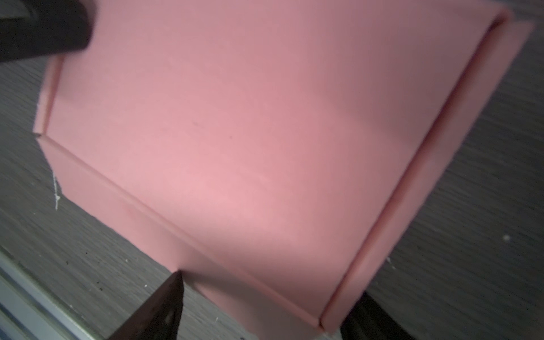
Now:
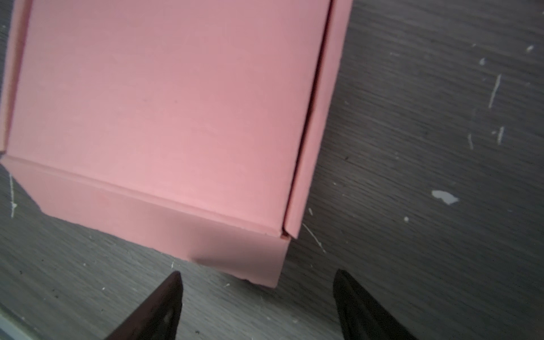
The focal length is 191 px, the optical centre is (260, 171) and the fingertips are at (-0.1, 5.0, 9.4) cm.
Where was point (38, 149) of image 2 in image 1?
[76, 140]
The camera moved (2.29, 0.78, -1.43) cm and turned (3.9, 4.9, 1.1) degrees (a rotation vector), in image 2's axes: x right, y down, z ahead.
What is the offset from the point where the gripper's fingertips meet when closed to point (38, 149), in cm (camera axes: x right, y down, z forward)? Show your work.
Match in image 1: (76, 140)
Lens distortion: small
Without the rotation = (76, 140) rotated by (-3.9, -4.9, -1.1) degrees = (43, 155)
Shift in y = 155 - 149 = 6 px, too small to triangulate
Depth by eye ≈ 9.0 cm
Right of the camera = (x - centre x) × depth / focal length = (38 - 260) × 9.0 / 191 = -10.5 cm
Down from the camera = (y - centre y) × depth / focal length = (149 - 171) × 9.0 / 191 = -1.0 cm
From the fingertips = (right, down, depth) - fingertips = (-10.5, -1.0, 9.0) - (-0.1, 5.0, 9.4) = (-10.4, -6.0, -0.4) cm
Between the fingers? no
